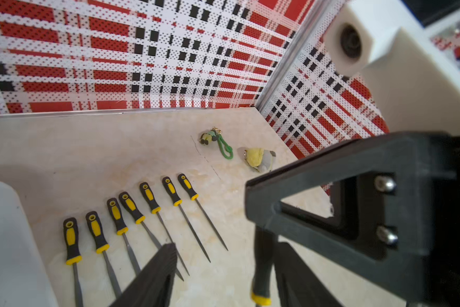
hand lateral shift for the handle at (x=70, y=226):
Left 8.9 inches
the handle at (x=70, y=226) forward distance from tips along the gripper's axis:
4.9 inches
